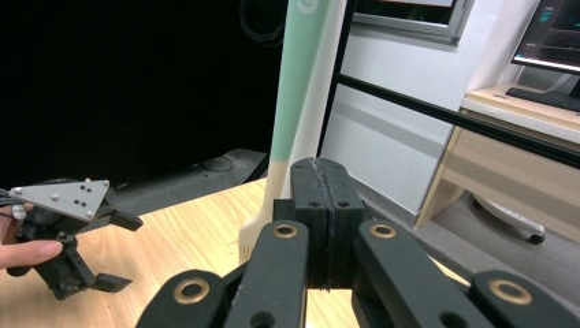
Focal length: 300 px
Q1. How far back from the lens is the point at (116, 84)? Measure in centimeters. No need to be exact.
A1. 128 cm.

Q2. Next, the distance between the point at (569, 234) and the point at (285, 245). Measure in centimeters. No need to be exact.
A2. Straight line: 153 cm.

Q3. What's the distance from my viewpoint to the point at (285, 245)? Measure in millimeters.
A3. Close to 65 mm.

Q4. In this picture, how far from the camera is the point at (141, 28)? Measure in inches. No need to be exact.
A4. Looks like 49 in.

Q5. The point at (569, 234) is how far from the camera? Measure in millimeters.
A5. Approximately 1126 mm.

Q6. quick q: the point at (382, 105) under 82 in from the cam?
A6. yep

